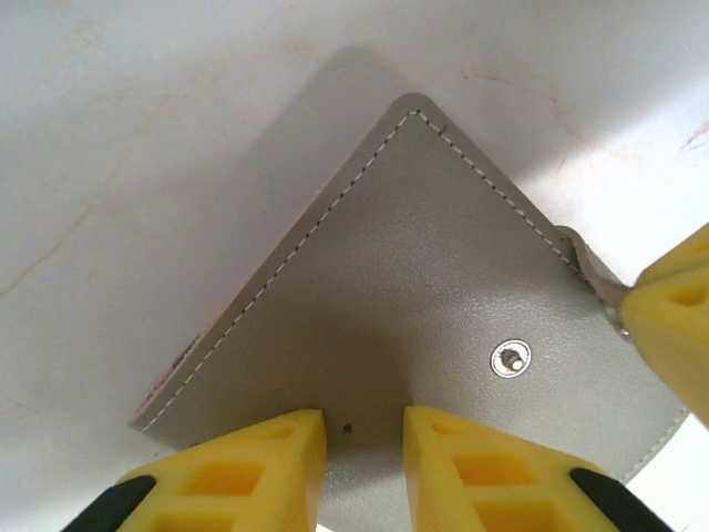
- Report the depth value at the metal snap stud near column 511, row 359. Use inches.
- Its depth is about 3.6 inches.
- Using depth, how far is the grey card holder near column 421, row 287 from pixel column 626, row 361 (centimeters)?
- My estimate is 5.2 centimeters.
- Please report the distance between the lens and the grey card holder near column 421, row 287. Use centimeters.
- Roughly 8.5 centimeters from the viewpoint.
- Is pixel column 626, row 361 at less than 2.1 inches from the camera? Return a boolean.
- false
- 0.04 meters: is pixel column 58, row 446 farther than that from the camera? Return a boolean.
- true
